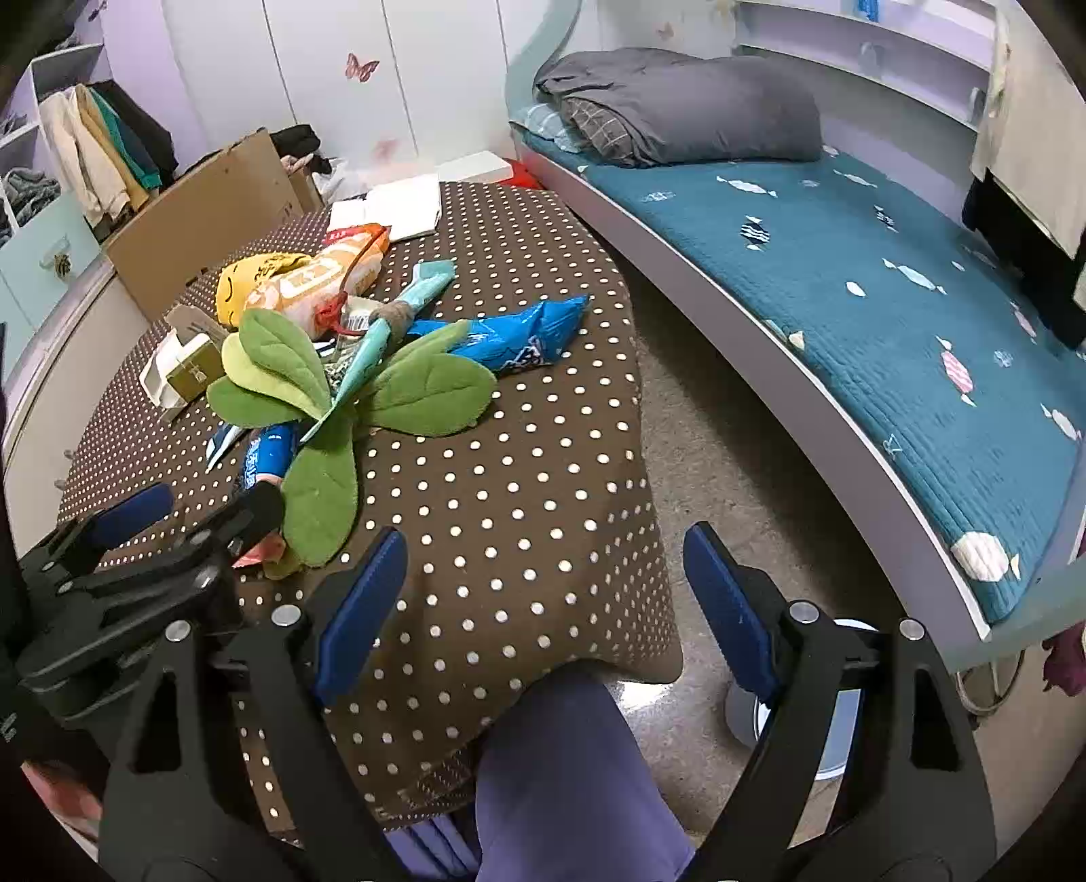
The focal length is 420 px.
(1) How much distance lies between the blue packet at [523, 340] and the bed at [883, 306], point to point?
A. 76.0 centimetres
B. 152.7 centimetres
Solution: A.
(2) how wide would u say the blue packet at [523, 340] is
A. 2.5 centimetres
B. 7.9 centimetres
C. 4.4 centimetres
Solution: A.
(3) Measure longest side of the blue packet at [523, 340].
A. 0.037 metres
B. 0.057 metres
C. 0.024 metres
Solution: B.
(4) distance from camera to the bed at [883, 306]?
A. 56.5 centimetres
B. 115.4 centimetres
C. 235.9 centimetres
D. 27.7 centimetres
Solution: A.
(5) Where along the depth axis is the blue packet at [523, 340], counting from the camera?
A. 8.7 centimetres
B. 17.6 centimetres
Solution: B.
